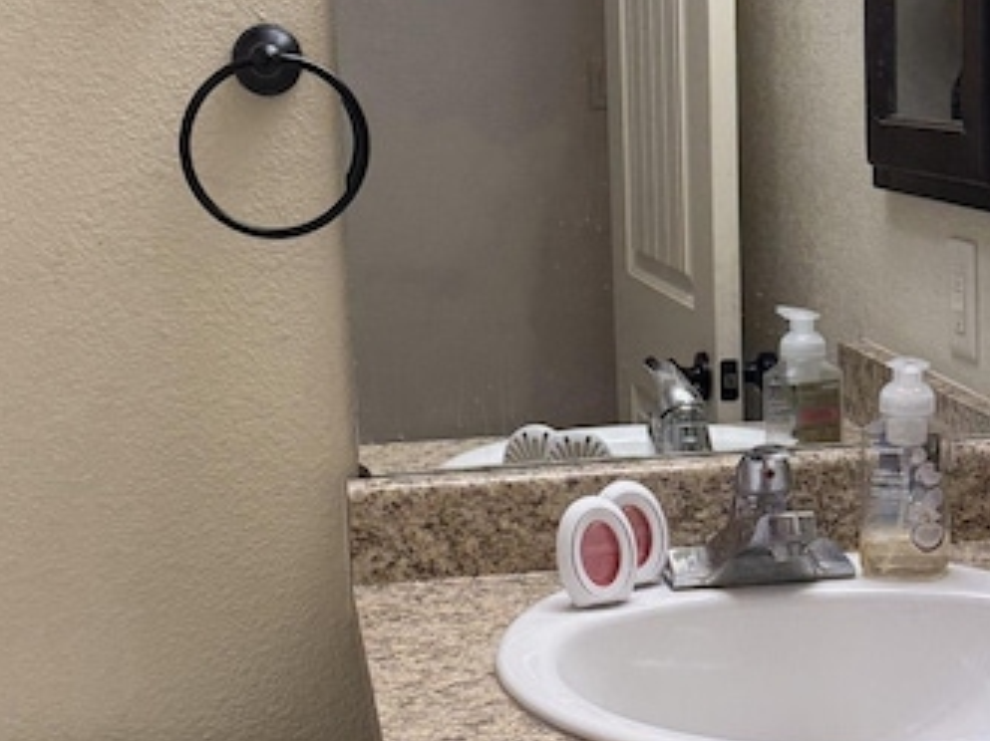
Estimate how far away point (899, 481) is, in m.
1.388
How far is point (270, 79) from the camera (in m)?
1.458
